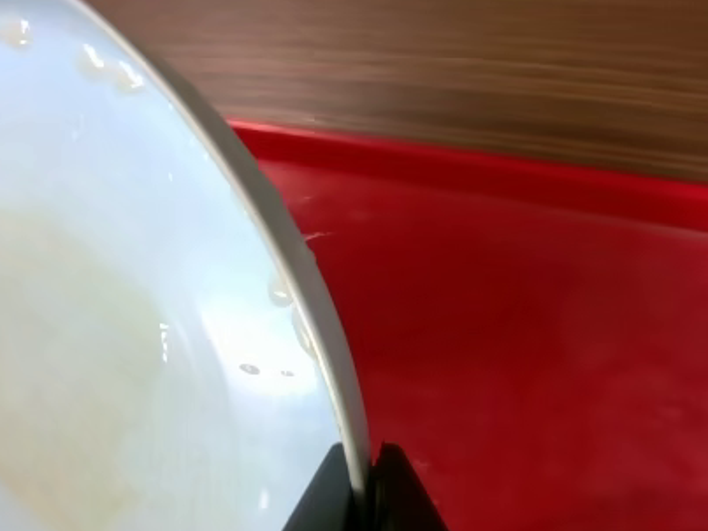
(1) Distance of pixel (496, 326) relative to pixel (81, 143) in metres? Digits only.
Solution: 0.149
(2) From where this photo was taken, how far away is pixel (180, 65) in metres? Digits only.
Solution: 0.246
(3) Work out how far pixel (158, 136) is from the camera's viewpoint. (in metres) Digits only.
Solution: 0.098
(4) Say how far pixel (180, 65) is from pixel (527, 85). (in metres) Digits only.
Solution: 0.146
(5) Determine the distance from pixel (248, 109) to pixel (206, 247). (in metres) Digits only.
Solution: 0.151
